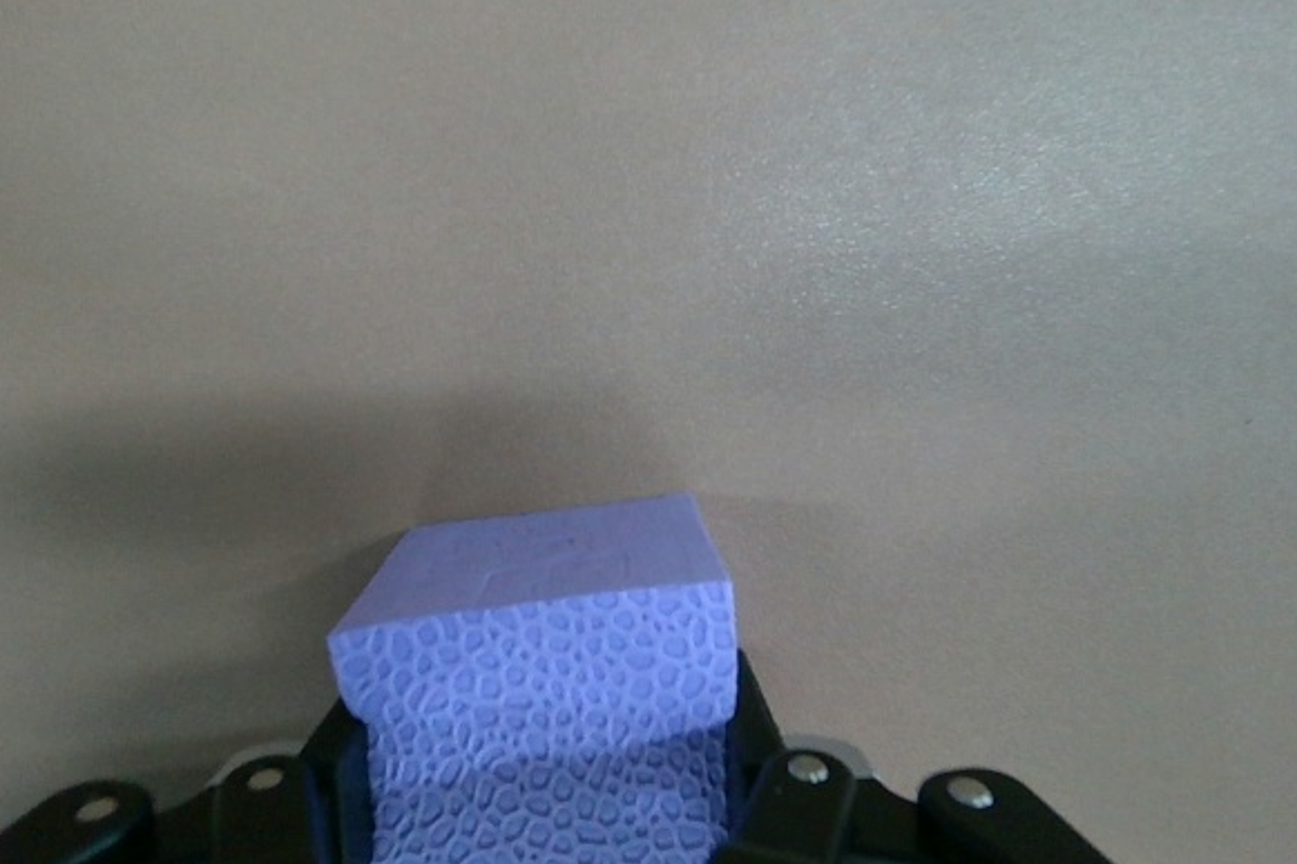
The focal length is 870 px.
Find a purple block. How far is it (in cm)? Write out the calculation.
Location: (552, 648)
Endpoints: (374, 735), (735, 690)
Size in the image = √((735 − 374)² + (735 − 690)²) = 364 px
True size ≈ 5.2 cm
Depth = focal length × true size ÷ size in the image = 870 × 5.2 ÷ 364 = 12.4 cm
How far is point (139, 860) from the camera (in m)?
0.10
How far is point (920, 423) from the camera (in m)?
0.18
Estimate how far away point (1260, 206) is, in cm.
18.0
